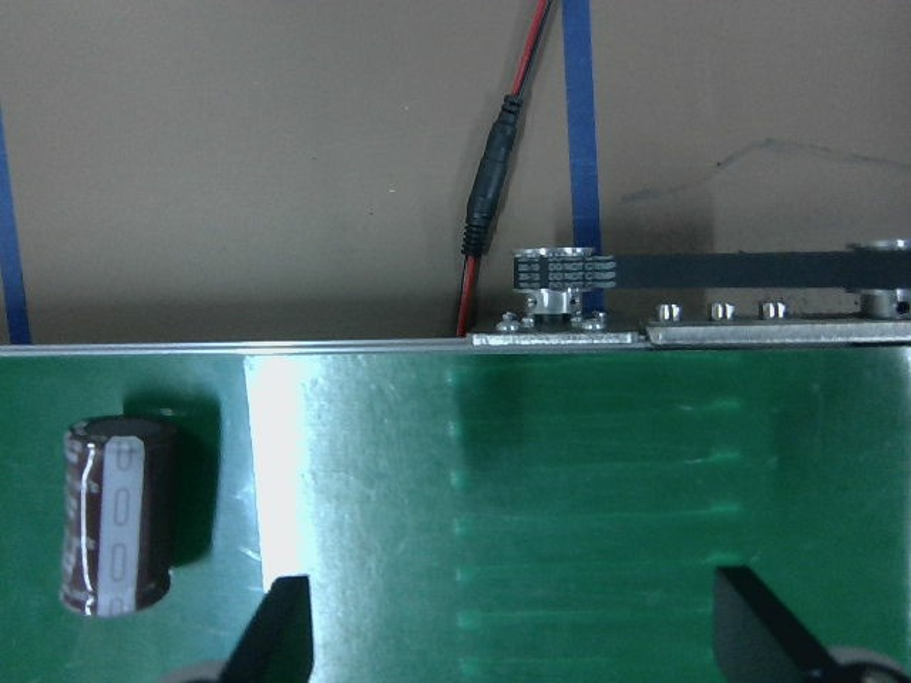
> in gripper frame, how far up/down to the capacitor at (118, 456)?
up by 2.1 cm
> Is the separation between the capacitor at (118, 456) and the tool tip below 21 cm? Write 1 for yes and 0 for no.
1
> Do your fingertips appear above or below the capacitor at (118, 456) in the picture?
below
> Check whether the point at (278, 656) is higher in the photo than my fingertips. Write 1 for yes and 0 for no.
0
